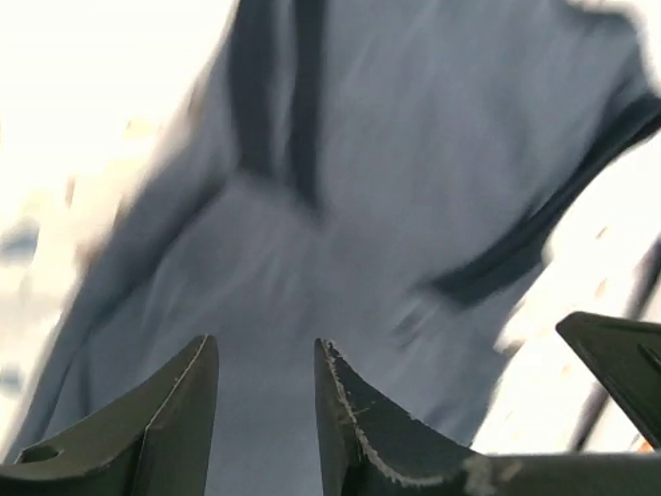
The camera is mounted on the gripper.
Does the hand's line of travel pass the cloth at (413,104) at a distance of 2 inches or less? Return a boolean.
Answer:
false
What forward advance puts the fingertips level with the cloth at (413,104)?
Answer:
approx. 6.0 inches
